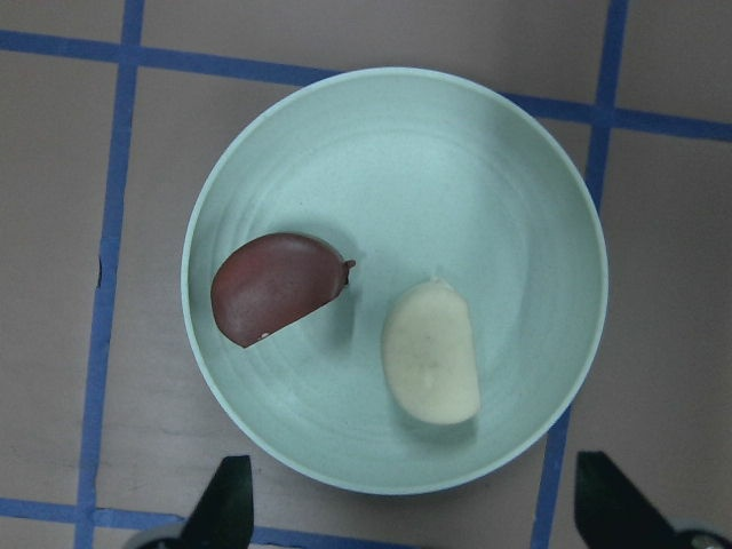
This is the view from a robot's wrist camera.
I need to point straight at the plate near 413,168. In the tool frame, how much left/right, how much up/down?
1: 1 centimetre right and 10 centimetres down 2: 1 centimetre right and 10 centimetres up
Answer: 2
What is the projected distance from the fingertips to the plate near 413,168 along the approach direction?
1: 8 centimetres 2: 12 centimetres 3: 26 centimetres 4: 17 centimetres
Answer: 2
